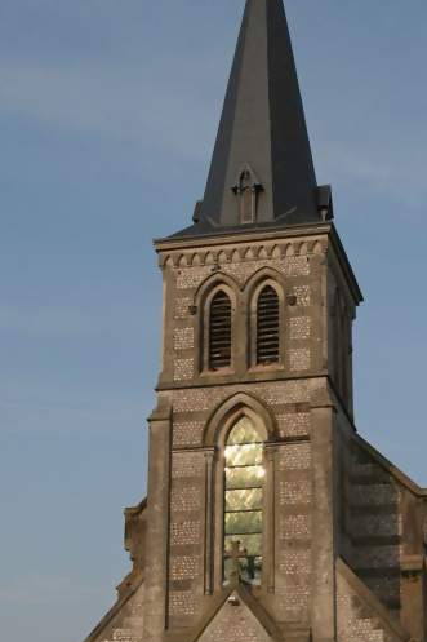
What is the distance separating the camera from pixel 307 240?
30436 mm

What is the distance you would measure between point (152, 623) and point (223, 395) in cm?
589

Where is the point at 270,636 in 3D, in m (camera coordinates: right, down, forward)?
(1.28, 7.17, 26.23)

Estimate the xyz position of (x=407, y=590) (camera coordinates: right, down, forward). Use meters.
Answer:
(4.85, 6.76, 28.74)

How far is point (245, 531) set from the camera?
28.3 metres

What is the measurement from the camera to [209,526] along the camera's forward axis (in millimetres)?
28381

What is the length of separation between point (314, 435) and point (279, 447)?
96 cm

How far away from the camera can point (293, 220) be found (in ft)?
102

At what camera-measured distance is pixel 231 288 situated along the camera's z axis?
30865mm

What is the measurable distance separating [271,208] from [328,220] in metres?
1.87

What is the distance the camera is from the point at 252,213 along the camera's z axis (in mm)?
31620

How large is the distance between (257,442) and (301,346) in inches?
105

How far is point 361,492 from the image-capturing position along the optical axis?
98.7 ft

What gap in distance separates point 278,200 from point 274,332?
3907 mm

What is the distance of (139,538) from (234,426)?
4.33 m

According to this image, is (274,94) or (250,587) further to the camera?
(274,94)

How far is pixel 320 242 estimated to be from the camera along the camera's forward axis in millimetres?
30286

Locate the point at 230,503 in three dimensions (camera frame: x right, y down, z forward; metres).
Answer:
(0.41, 4.49, 28.69)

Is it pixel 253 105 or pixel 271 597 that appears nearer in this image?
pixel 271 597

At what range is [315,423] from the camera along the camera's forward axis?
92.7 ft

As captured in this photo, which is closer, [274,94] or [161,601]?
[161,601]
